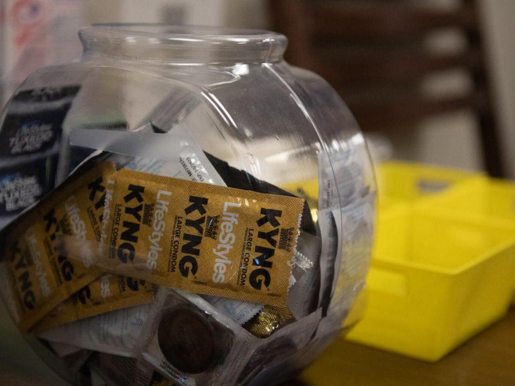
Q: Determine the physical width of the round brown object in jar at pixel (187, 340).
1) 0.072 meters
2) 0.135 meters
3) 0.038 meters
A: 3)
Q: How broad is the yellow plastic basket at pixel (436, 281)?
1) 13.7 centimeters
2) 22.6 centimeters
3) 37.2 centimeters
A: 1)
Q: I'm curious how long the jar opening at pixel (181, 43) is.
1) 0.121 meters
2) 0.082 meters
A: 1)
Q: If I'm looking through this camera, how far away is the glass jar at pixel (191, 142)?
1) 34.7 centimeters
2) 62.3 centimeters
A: 2)
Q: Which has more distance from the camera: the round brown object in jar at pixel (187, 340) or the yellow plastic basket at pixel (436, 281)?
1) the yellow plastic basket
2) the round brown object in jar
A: 1)
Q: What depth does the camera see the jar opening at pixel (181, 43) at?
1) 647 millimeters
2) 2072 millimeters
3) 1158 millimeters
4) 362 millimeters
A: 1)
